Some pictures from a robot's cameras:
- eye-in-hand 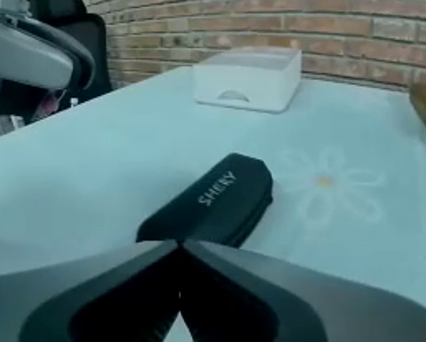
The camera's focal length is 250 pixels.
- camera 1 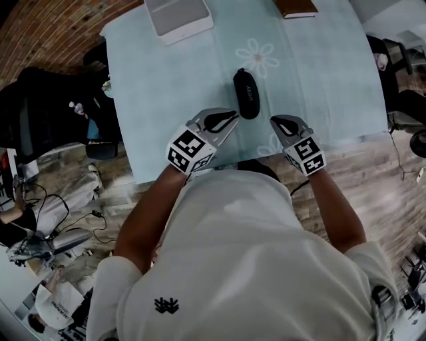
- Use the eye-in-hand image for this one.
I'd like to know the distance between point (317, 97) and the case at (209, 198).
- About 17.6 inches.
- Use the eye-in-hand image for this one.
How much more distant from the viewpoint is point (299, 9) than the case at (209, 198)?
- About 15.4 inches.
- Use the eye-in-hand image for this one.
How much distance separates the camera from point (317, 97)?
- About 21.5 inches.
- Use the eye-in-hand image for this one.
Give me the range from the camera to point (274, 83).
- About 17.9 inches.
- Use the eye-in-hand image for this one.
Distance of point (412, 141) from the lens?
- About 14.7 inches.
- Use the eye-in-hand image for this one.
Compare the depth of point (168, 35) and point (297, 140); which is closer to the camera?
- Point (297, 140).
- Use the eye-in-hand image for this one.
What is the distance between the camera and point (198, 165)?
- About 14.1 inches.
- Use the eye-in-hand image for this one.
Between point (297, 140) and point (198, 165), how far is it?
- About 6.7 inches.
